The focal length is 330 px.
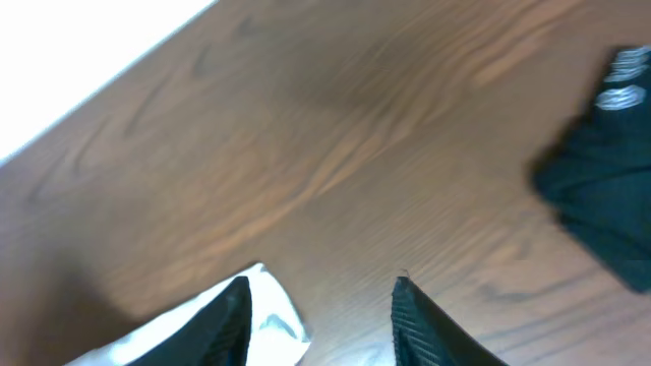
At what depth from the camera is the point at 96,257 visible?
1.515ft

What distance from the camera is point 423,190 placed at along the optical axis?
0.379m

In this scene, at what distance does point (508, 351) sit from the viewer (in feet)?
1.079

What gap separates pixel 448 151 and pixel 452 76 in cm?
9.5

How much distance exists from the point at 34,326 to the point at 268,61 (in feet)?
1.637

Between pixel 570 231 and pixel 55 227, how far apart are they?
0.669 m

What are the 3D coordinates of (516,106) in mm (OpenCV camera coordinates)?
(221, -86, 374)

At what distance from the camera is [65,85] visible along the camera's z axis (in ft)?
1.610

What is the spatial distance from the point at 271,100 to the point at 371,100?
13.6cm

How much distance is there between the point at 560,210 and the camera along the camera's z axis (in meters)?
0.331

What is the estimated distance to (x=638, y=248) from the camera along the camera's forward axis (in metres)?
0.299

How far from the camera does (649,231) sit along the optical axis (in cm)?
29.3

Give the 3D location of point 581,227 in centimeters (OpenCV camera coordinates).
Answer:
(25.4, 4.5, 32.0)

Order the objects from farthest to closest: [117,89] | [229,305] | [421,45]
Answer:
[117,89] > [421,45] > [229,305]

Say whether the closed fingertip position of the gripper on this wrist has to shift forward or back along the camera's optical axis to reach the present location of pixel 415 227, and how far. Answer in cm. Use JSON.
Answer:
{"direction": "forward", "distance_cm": 27.8}

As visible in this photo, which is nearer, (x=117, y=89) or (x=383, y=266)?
(x=383, y=266)

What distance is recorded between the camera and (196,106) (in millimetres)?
474

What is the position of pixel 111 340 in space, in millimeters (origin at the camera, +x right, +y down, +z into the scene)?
(-278, 210, 431)

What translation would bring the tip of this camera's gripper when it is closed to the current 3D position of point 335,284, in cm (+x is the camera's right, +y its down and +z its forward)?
(1.5, 8.4, 28.6)

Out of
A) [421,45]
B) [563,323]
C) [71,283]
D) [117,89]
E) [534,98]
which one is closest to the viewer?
[563,323]

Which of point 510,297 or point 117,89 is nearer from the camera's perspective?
point 510,297

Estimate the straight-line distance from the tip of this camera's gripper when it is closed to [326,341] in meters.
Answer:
0.312

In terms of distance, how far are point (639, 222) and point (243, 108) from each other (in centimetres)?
44.8

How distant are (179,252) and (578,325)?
45.6 centimetres

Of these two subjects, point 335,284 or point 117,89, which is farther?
point 117,89

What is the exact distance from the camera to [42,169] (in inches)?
20.36

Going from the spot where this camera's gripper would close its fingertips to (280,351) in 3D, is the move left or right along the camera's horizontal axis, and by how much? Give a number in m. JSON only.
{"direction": "left", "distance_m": 0.047}
